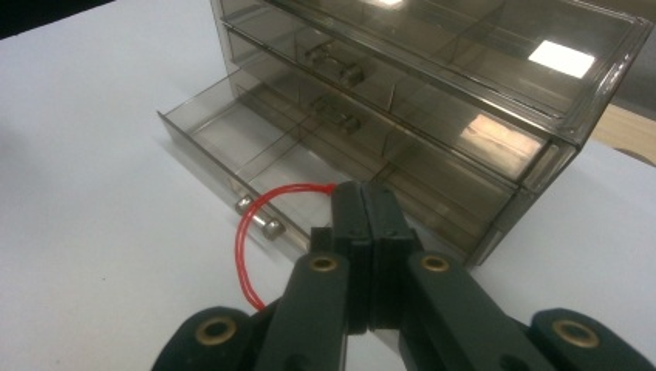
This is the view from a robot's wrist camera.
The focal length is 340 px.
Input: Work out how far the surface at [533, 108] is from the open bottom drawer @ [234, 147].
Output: I get 19.9 cm.
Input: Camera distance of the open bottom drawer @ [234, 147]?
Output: I'd estimate 26.0 cm.
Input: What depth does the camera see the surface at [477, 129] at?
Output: It's 15.1 cm away.
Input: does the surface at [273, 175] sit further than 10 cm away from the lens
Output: yes
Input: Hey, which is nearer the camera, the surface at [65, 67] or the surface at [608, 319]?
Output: The surface at [608, 319] is closer to the camera.
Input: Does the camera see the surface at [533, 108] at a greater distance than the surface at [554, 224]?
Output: no
